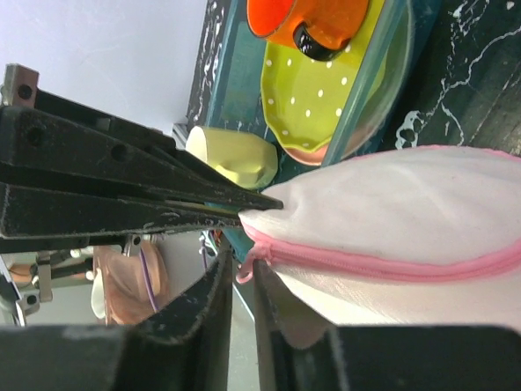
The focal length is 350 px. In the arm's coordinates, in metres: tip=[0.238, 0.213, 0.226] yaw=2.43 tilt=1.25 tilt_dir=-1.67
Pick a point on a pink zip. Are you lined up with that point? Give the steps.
Pink zip: pixel (275, 251)
Where the gripper would land, going straight down: (487, 241)
Error right in the picture ≈ 0.005 m (measured parallel to the ground, though from here the point appears left of the landing spot)
Error up in the picture ≈ 0.003 m
Picture right, in the arm's axes = (cos(yaw), sin(yaw)) = (cos(2.43), sin(2.43)) = (-0.757, 0.653)
Picture up, in the arm's axes = (-sin(yaw), cos(yaw)) = (-0.653, -0.757)
Move = error right × picture right + error up × picture up = 0.005 × (-0.757, 0.653) + 0.003 × (-0.653, -0.757) = (-0.006, 0.001) m
New position = tip + move = (0.238, 0.213) + (-0.006, 0.001) = (0.232, 0.214) m
Length of the move = √((-0.006)² + 0.001²) = 0.006 m
Lined up (within 0.02 m)? 0.006 < 0.02, so yes
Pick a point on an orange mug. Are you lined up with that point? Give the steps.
Orange mug: pixel (316, 26)
Where the gripper would land, going straight down: (487, 241)
Error right in the picture ≈ -0.093 m
Error up in the picture ≈ 0.188 m
Picture right, in the arm's axes = (cos(yaw), sin(yaw)) = (cos(2.43), sin(2.43)) = (-0.757, 0.653)
Picture up, in the arm's axes = (-sin(yaw), cos(yaw)) = (-0.653, -0.757)
Move = error right × picture right + error up × picture up = -0.093 × (-0.757, 0.653) + 0.188 × (-0.653, -0.757) = (-0.052, -0.203) m
New position = tip + move = (0.238, 0.213) + (-0.052, -0.203) = (0.186, 0.010) m
Length of the move = √((-0.052)² + (-0.203)²) = 0.210 m
Lined up (within 0.02 m)? 0.210 ≥ 0.02, so no
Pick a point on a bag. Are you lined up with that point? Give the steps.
Bag: pixel (404, 235)
Where the gripper would land, going straight down: (487, 241)
Error right in the picture ≈ 0.040 m (measured parallel to the ground, though from here the point appears left of the landing spot)
Error up in the picture ≈ 0.011 m
Picture right, in the arm's axes = (cos(yaw), sin(yaw)) = (cos(2.43), sin(2.43)) = (-0.757, 0.653)
Picture up, in the arm's axes = (-sin(yaw), cos(yaw)) = (-0.653, -0.757)
Move = error right × picture right + error up × picture up = 0.040 × (-0.757, 0.653) + 0.011 × (-0.653, -0.757) = (-0.037, 0.018) m
New position = tip + move = (0.238, 0.213) + (-0.037, 0.018) = (0.201, 0.231) m
Length of the move = √((-0.037)² + 0.018²) = 0.041 m
Lined up (within 0.02 m)? 0.041 ≥ 0.02, so no
